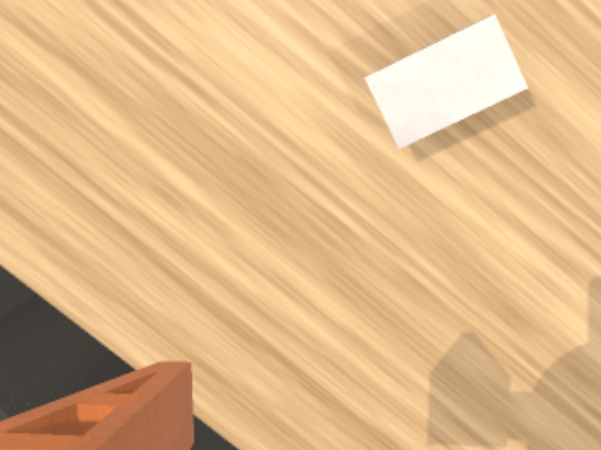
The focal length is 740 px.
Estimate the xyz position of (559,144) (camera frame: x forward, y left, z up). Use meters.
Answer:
(0.357, -0.129, 0.040)

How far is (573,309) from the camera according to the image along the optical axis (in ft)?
1.24

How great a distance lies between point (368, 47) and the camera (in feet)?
1.19

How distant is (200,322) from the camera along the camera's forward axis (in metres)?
0.42

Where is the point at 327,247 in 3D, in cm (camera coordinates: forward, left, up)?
(39.5, -1.5, -1.2)

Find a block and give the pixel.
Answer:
[447, 81]

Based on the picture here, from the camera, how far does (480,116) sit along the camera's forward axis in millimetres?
361

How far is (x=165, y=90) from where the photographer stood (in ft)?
1.28

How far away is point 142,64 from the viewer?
1.274 ft

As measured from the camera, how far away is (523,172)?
36.4 cm

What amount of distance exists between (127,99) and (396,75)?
14.4 cm

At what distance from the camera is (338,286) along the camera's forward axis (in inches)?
15.72
